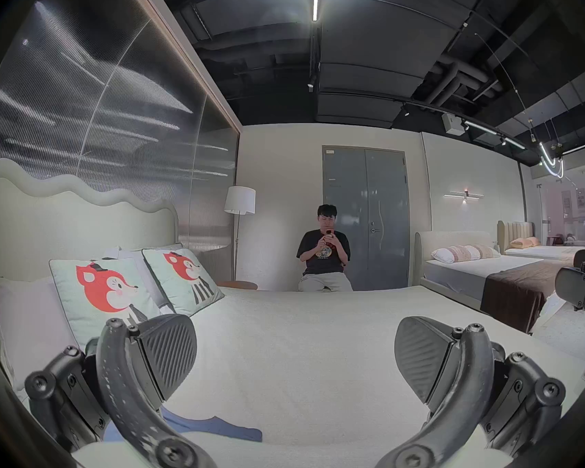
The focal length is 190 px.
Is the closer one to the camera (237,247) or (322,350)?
(322,350)

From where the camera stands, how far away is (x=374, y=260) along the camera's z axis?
9.456 ft

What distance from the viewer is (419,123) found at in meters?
2.808

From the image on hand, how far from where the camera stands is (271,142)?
2998mm

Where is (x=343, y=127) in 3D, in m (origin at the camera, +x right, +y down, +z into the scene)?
(0.859, -1.792, 2.903)

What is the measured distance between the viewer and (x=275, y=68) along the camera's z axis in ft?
8.432

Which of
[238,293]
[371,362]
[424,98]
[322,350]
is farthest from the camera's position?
[424,98]

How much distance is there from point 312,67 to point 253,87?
6.389 ft

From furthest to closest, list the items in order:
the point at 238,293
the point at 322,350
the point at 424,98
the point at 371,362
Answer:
the point at 424,98 → the point at 238,293 → the point at 322,350 → the point at 371,362

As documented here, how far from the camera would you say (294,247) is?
2935 mm

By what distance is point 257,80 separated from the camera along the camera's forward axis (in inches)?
114.22

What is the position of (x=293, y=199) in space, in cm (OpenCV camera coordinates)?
(0.7, -52.9, 294.8)

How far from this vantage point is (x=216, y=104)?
6.832ft

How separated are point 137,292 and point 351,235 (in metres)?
2.782

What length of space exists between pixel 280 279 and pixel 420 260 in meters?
2.235

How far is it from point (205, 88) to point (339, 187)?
2346mm

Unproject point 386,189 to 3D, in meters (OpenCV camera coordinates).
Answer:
(1.511, -0.712, 2.861)

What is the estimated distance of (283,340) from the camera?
693mm

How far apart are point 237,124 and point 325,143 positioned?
149.7cm

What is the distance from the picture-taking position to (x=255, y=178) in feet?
9.837

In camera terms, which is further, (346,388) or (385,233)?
(385,233)

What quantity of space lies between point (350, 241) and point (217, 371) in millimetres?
2695

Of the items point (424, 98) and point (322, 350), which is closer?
point (322, 350)
